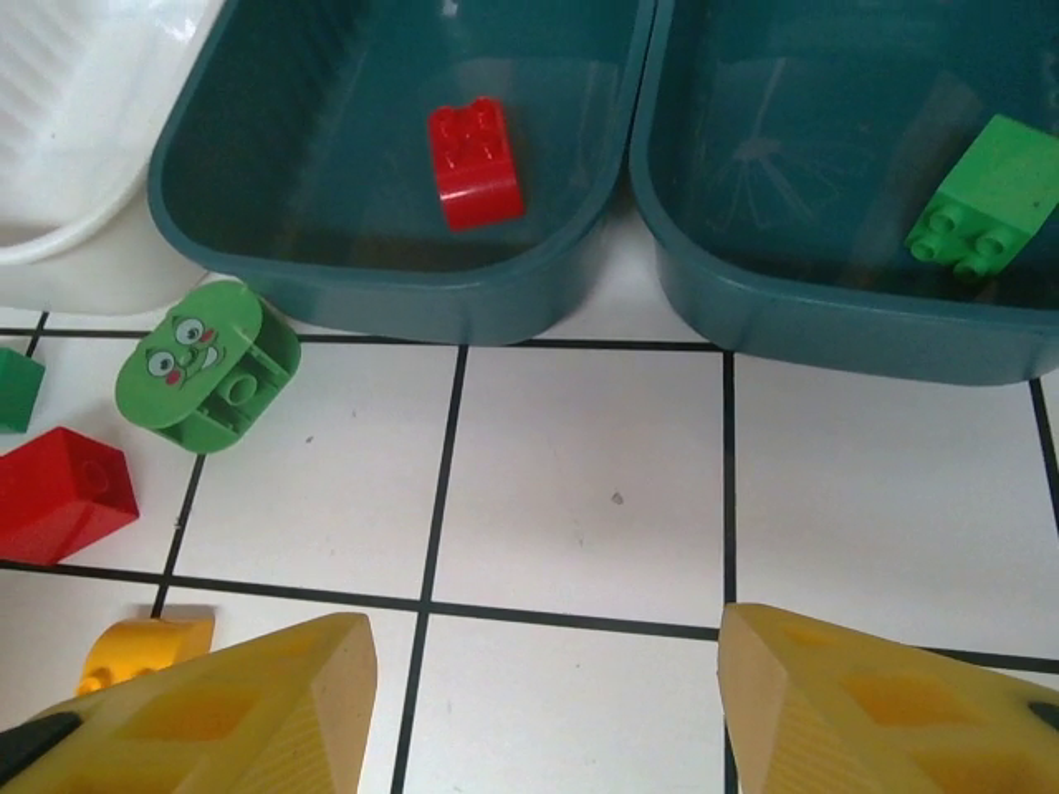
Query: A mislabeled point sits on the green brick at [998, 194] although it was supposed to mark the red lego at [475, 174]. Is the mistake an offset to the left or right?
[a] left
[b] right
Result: [b]
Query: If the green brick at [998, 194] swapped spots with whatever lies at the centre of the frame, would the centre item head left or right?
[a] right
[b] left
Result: [a]
